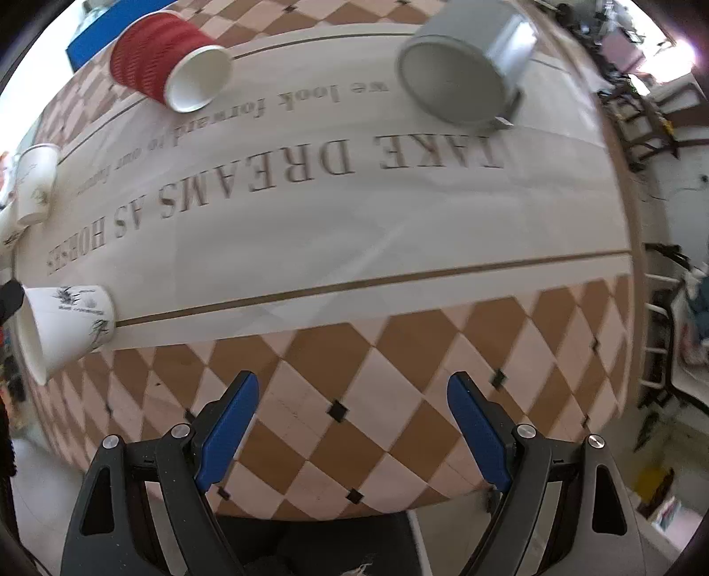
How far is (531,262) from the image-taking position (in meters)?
0.186

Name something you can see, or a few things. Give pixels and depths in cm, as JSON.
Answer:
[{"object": "checkered tablecloth", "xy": [399, 355], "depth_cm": 18.5}]

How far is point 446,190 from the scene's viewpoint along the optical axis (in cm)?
17.8

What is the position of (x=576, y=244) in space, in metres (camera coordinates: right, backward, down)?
(0.205, -0.188, -0.051)

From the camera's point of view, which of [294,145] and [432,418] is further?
[432,418]

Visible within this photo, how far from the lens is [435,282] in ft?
0.598

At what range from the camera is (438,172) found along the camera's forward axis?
176 millimetres

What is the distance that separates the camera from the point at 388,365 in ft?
0.609

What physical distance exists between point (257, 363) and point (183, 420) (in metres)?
0.094

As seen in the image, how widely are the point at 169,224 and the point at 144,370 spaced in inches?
4.81

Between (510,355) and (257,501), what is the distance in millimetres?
257

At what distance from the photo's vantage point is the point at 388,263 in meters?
0.179

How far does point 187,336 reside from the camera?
0.570 feet

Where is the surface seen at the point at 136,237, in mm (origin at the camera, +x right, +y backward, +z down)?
(-176, -163, -51)

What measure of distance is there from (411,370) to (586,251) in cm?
20.5

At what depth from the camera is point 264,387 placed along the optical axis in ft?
0.594
